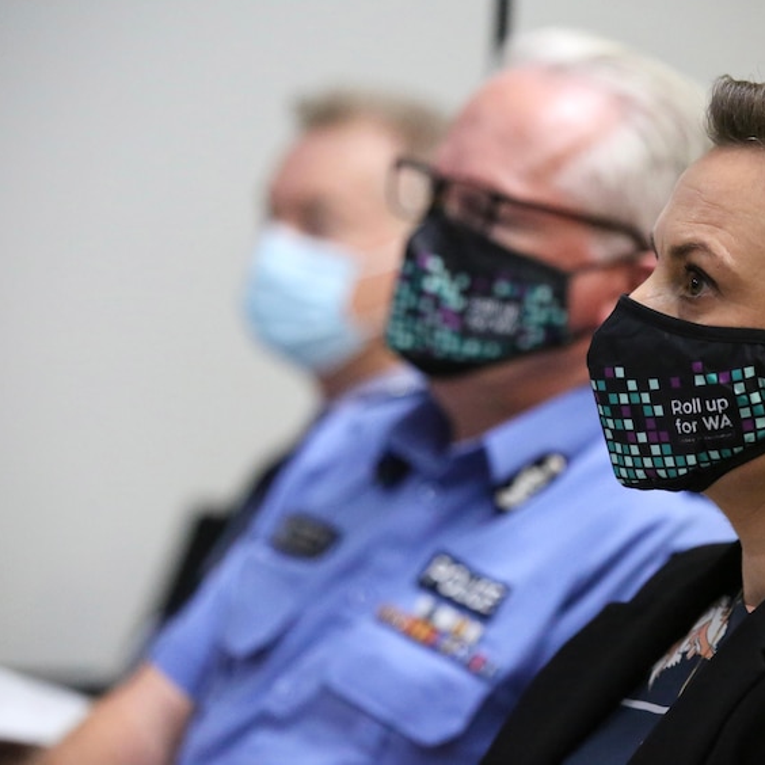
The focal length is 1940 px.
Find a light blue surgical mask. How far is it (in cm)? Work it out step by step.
Pixel: (304, 299)
Edge pixels: (267, 225), (338, 365)
Size in pixels = √((338 - 267)² + (365 - 225)²) = 157 px
True size ≈ 13.3 cm
Distance from the camera = focal length · true size / size in pixels = 1940 · 13.3 / 157 = 164.3 cm
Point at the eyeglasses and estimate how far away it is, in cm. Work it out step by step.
Pixel: (483, 202)
Edge pixels: (391, 183), (649, 240)
Size in pixels = √((649 - 391)² + (240 - 183)²) = 264 px
True size ≈ 16.7 cm
Distance from the camera = focal length · true size / size in pixels = 1940 · 16.7 / 264 = 122.7 cm
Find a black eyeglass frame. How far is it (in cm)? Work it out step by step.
Pixel: (503, 198)
Edge pixels: (389, 174), (650, 242)
Size in pixels = √((650 - 389)² + (242 - 174)²) = 270 px
True size ≈ 16.7 cm
Distance from the camera = focal length · true size / size in pixels = 1940 · 16.7 / 270 = 120.0 cm
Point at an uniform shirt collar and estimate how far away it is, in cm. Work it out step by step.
Pixel: (501, 441)
Edge pixels: (387, 449), (598, 425)
Size in pixels = √((598 - 387)² + (449 - 425)²) = 212 px
True size ≈ 13.0 cm
Distance from the camera = focal length · true size / size in pixels = 1940 · 13.0 / 212 = 119.0 cm
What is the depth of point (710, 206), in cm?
86.7
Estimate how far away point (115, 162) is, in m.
1.94
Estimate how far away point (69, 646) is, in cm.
197.4
